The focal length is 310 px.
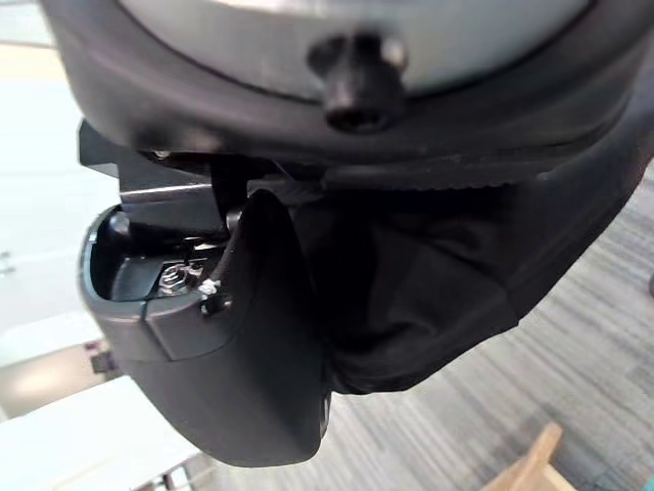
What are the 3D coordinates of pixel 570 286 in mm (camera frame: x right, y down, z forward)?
(494, 78, 641)

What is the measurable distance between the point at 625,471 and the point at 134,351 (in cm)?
101.5

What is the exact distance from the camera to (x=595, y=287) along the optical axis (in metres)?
0.610

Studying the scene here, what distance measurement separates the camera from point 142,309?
0.197 ft

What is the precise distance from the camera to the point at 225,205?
0.072 m

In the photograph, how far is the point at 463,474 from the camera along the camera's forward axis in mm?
1022

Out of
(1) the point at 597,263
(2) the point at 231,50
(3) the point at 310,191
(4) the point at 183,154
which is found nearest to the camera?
(2) the point at 231,50

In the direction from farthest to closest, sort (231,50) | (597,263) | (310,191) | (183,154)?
(597,263) → (310,191) → (183,154) → (231,50)

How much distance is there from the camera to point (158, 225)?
0.073 meters

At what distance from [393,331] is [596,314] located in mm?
729

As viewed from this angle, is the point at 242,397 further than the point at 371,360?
No

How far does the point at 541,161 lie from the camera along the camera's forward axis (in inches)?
2.56

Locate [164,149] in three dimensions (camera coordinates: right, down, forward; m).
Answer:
(-0.034, -0.020, 0.061)

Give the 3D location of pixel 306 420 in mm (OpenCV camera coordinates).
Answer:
(-8, 50, 90)

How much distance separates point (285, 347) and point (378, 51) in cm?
6.9

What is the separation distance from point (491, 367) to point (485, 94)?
3.087 ft

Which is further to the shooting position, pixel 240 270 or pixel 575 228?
pixel 575 228

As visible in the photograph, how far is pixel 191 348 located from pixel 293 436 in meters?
0.044

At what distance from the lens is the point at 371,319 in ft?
0.368

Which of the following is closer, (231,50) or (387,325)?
(231,50)

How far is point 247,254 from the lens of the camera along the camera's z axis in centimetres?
7.1

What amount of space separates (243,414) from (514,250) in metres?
0.104

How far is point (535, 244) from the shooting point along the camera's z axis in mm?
115
